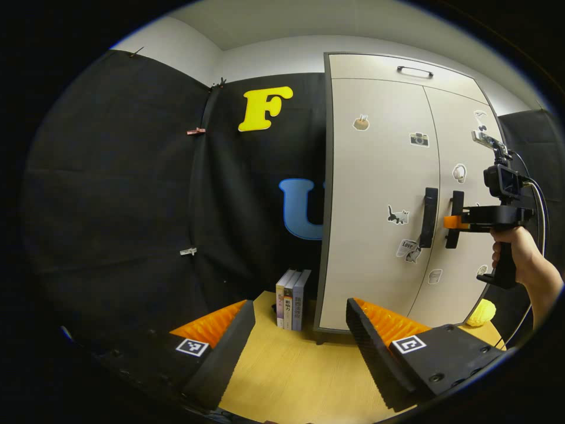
From this vantage point, how far off is pixel x=276, y=149 in inches? Approximately 33.9 inches.
Tell me how far it is between pixel x=256, y=270 and pixel x=213, y=337. In inches, please. Just about 36.6 inches.
Length of the straight line joining pixel x=275, y=307 and pixel x=454, y=186 in inches? Just about 33.5 inches.
what depth is pixel x=256, y=270 at
In inches, please. It's 38.1 inches away.
From this vantage point, how far off is pixel x=454, y=186 in inches? 12.0 inches from the camera.
Pixel x=212, y=111 closer than 20 inches to the lens? Answer yes or no. No
What is the range offset of pixel x=282, y=311 behind pixel x=213, y=337 in inches? Approximately 20.6 inches.
